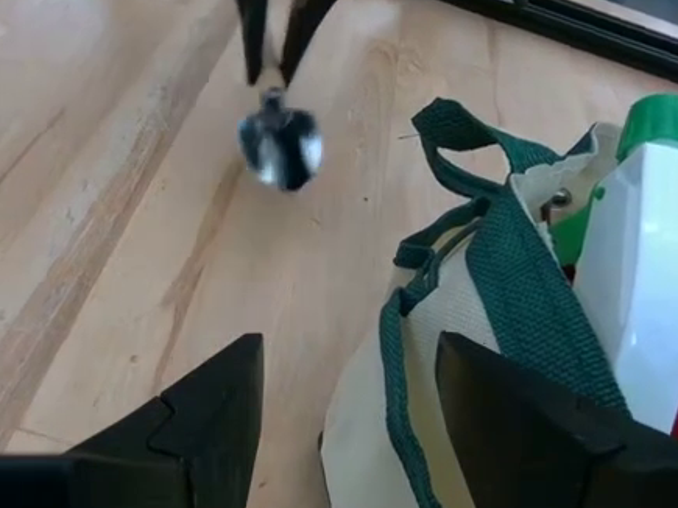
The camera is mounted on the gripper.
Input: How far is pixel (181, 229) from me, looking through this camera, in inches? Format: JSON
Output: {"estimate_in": 11.1}
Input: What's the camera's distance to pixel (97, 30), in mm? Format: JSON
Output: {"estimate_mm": 372}
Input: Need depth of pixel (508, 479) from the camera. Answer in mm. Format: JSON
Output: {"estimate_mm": 78}
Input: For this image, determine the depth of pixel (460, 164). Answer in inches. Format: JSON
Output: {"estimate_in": 15.6}
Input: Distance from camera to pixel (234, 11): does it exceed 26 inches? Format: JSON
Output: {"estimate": false}
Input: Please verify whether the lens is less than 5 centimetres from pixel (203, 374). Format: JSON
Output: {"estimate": false}
